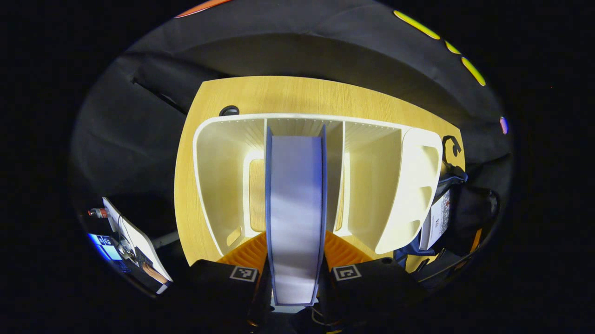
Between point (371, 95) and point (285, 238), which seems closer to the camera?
point (285, 238)

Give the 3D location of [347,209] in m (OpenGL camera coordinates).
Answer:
(0.120, -0.111, -0.322)

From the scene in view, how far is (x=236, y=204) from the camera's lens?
0.266 meters

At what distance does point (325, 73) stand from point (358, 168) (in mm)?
300

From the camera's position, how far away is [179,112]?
17.41 inches

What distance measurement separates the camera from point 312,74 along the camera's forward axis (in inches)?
13.08

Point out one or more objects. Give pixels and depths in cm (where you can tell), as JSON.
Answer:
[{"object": "white bookshelf", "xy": [223, 185], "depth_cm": 21.2}, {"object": "blue-covered book", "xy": [296, 208], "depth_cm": 10.2}, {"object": "blue schoolbag", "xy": [458, 208]}, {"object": "wooden table", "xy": [279, 93], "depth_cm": 34.5}]

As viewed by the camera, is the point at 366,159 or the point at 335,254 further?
the point at 366,159

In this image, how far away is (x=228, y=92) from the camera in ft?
1.121

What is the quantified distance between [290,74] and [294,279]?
0.485 m

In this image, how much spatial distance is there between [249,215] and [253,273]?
26.5 centimetres

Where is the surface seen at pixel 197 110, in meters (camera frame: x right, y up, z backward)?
(-0.301, 0.201, -0.336)

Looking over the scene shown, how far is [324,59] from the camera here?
252 millimetres

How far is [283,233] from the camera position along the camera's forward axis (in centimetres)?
9.9

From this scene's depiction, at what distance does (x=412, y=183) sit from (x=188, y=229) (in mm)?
539

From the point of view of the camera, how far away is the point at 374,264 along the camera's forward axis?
62mm

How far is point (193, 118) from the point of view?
33.3cm

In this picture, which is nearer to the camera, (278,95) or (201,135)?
(201,135)
